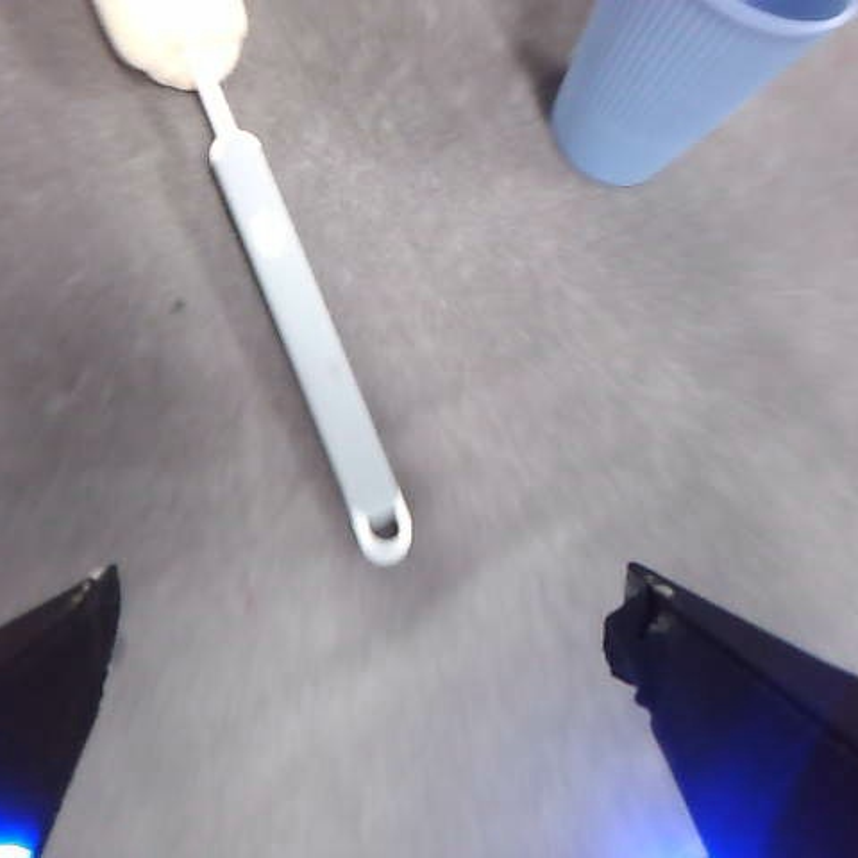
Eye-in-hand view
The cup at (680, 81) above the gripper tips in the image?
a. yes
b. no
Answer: a
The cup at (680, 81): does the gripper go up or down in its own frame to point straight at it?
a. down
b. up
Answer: b
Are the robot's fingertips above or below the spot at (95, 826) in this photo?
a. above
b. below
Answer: a
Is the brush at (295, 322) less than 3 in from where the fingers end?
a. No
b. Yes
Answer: a
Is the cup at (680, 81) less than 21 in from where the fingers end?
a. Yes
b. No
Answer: a
